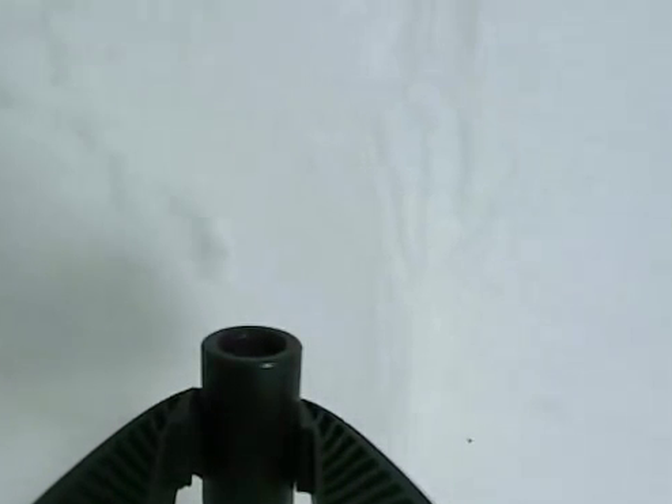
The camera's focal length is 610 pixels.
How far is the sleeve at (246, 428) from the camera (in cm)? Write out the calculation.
Physical span ~ 2.0 cm
Edge pixels: (202, 428), (302, 428)
Span in pixels = 302 - 202 = 100 px
Depth = focal length * physical span / span in pixels = 610 * 2.0 / 100 = 12.2 cm
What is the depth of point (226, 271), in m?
0.168
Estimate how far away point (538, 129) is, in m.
0.172
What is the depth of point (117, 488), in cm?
9.9
